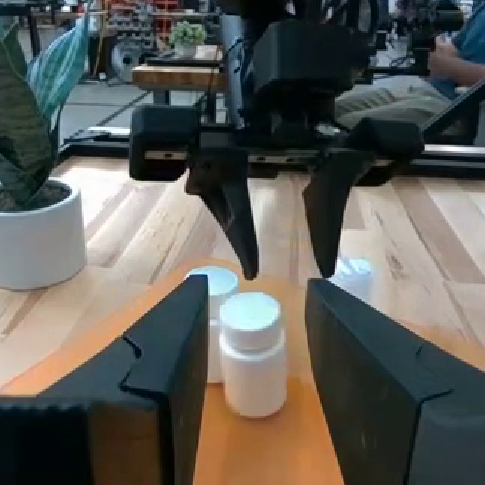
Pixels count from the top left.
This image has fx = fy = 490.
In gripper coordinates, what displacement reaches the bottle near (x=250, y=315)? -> right: 0.8 centimeters, then down: 9.5 centimeters, then forward: 15.2 centimeters
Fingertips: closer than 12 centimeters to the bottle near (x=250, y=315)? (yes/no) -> no
